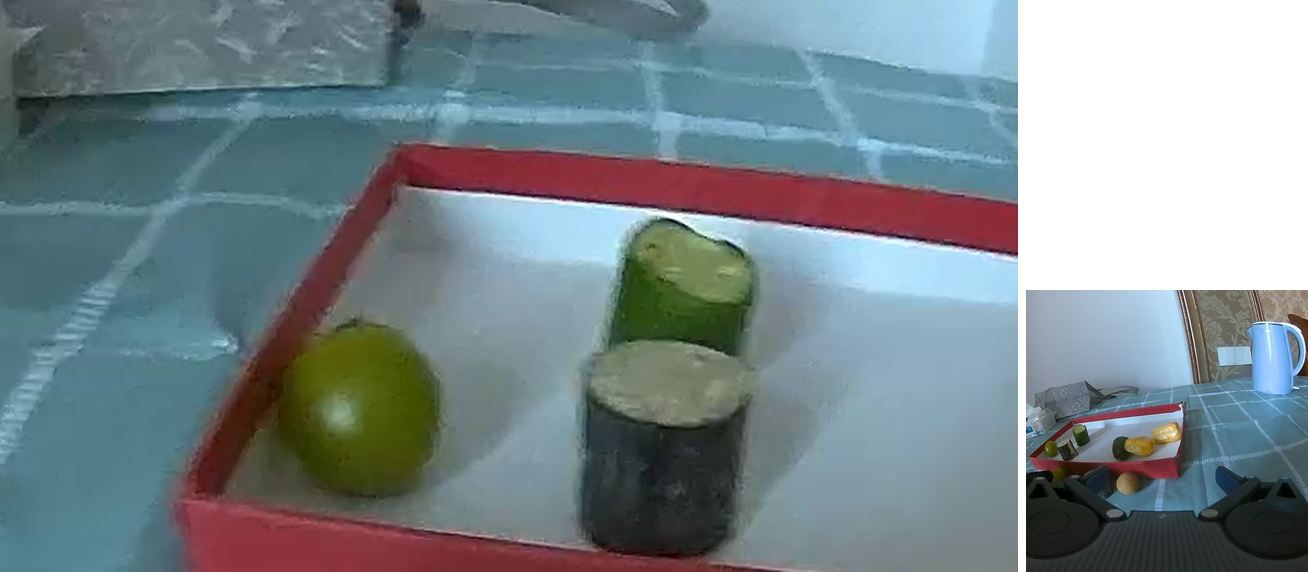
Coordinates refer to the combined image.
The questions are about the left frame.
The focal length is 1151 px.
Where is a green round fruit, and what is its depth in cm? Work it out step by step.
Position in the image: (358, 409)
Edges: (274, 410), (440, 410)
Span in pixels = 440 - 274 = 166 px
Real span ~ 3.5 cm
Depth = focal length * real span / span in pixels = 1151 * 3.5 / 166 = 24.3 cm
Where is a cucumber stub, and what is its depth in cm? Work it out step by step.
Position in the image: (684, 288)
Edges: (618, 277), (752, 304)
Span in pixels = sqrt((752 - 618)**2 + (304 - 277)**2) = 137 px
Real span ~ 3.2 cm
Depth = focal length * real span / span in pixels = 1151 * 3.2 / 137 = 26.9 cm
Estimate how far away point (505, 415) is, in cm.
27.5
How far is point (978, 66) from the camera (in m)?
0.817
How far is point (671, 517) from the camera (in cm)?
22.6
